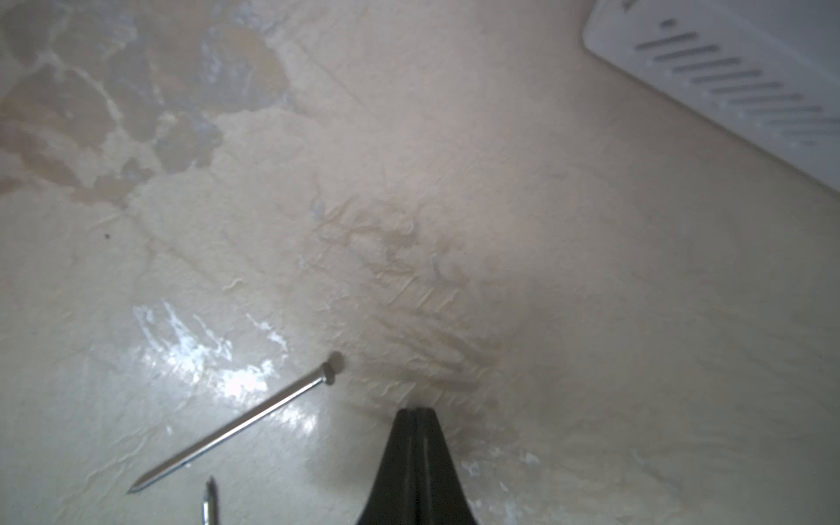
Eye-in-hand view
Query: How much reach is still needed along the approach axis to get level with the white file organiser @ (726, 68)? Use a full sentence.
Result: Looking down the gripper's axis, the fingertips are behind the white file organiser @ (726, 68) by 1.2 in.
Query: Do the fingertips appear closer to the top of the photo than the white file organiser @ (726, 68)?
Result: Nope.
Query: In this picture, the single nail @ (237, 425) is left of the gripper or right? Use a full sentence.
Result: With the gripper as reference, the single nail @ (237, 425) sits to the left.
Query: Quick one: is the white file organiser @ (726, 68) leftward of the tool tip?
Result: Nope
